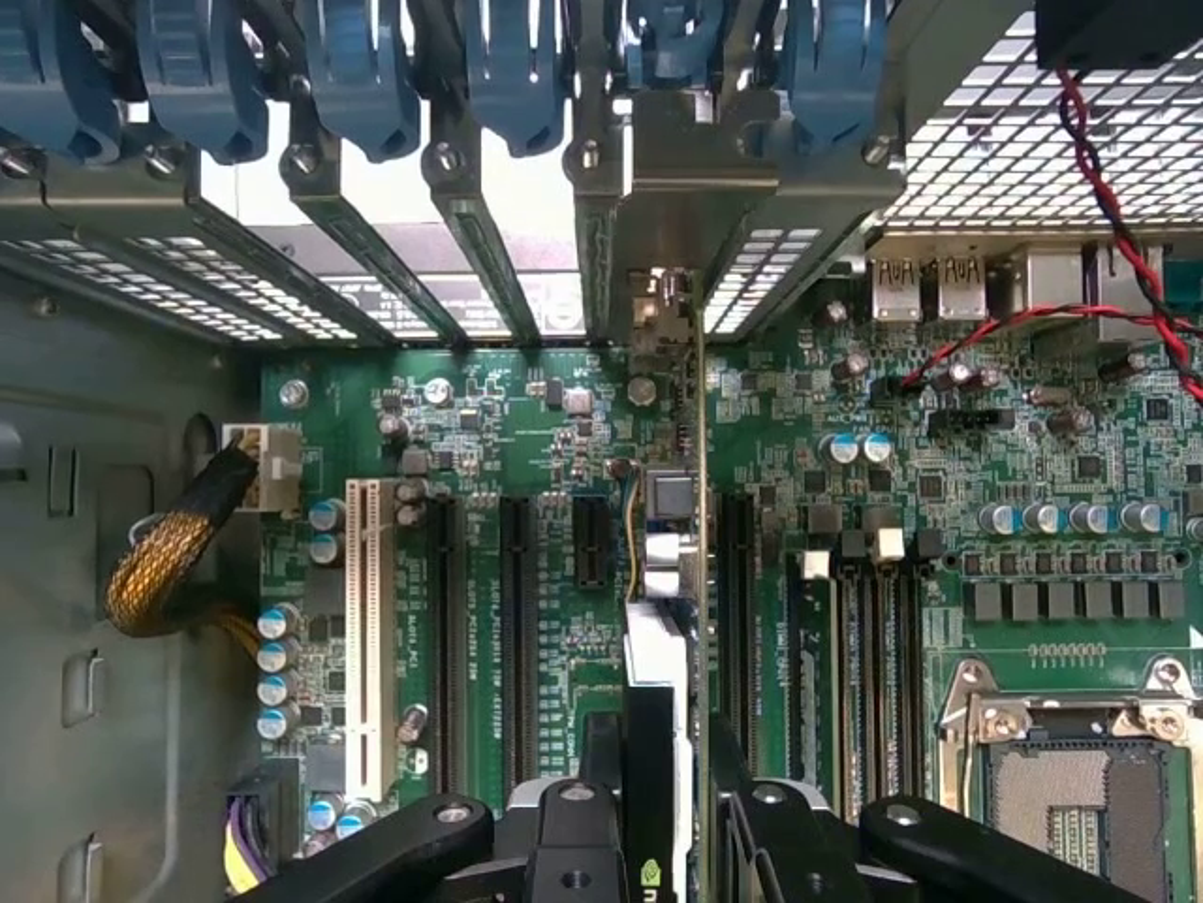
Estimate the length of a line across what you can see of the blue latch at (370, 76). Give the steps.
Real size ≈ 1.2 cm
Opposite edges: (313, 87), (411, 69)
Apparent size = √((411 - 313)² + (87 - 69)²) = 100 px
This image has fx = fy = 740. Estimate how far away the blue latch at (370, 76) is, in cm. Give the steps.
Depth = focal length · real size / apparent size = 740 · 1.2 / 100 = 8.9 cm
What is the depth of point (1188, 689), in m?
0.208
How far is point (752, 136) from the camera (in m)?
0.103
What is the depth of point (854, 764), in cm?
20.8
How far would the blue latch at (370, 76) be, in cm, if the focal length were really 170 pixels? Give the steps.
Depth = focal length · real size / apparent size = 170 · 1.2 / 100 = 2.0 cm
